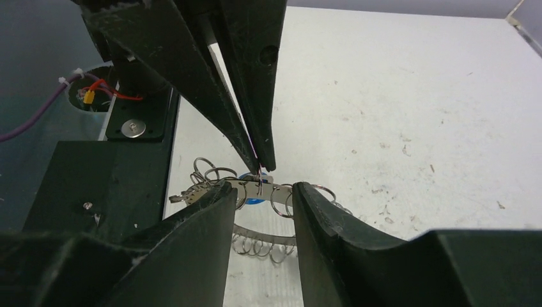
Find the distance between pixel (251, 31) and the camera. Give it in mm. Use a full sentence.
Pixel (251, 31) is at a depth of 92 millimeters.
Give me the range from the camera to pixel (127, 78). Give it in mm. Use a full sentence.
Pixel (127, 78) appears at a camera distance of 357 millimeters.
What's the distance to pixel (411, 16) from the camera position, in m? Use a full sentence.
Pixel (411, 16) lies at roughly 0.606 meters from the camera.
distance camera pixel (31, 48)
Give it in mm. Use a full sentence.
The camera sees pixel (31, 48) at a depth of 423 millimeters.
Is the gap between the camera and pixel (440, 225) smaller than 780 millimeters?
Yep.
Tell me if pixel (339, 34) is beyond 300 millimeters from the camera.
Yep.
